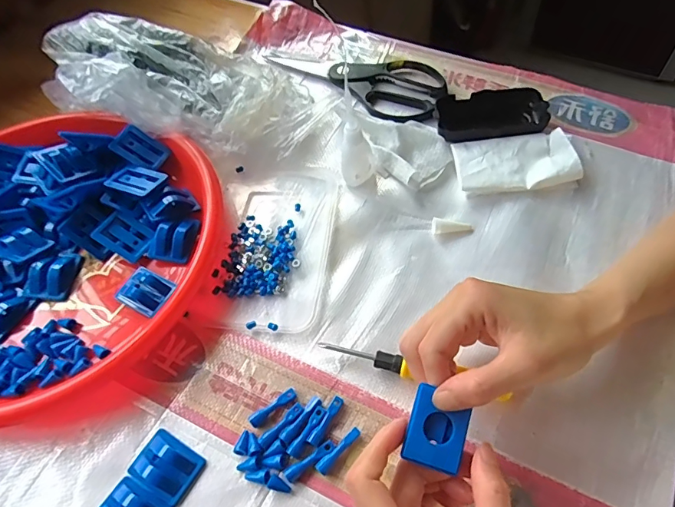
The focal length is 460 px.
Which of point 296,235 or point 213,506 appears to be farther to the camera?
point 296,235

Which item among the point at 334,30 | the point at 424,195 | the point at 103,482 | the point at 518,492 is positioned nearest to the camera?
the point at 518,492

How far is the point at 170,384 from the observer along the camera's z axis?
36.6 centimetres

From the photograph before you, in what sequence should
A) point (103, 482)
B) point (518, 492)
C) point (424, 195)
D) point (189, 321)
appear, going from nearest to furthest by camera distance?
point (518, 492)
point (103, 482)
point (189, 321)
point (424, 195)

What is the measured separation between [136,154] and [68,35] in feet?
0.510

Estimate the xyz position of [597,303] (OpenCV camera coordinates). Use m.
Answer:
(0.167, 0.032, 0.279)

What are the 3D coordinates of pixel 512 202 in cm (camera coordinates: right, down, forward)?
(16.4, -4.8, 41.3)

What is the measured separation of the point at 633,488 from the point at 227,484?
0.897 feet

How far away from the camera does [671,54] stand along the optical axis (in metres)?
2.077

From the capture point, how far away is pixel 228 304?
392 mm

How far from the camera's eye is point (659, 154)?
433 millimetres

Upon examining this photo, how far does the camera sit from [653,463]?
0.960ft

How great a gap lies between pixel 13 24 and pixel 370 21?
4.373 ft

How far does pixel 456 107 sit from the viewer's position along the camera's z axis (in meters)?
0.457

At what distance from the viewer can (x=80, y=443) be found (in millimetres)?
350

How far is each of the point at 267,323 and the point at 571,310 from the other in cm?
23.1

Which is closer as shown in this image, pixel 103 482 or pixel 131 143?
pixel 103 482

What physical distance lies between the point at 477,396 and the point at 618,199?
28.1 cm

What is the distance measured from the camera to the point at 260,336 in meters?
0.376

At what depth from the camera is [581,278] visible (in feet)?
1.210

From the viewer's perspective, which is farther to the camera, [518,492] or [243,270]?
[243,270]

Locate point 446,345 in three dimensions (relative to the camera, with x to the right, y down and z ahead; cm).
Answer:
(6.7, 5.6, 27.2)

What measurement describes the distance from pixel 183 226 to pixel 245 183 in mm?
81
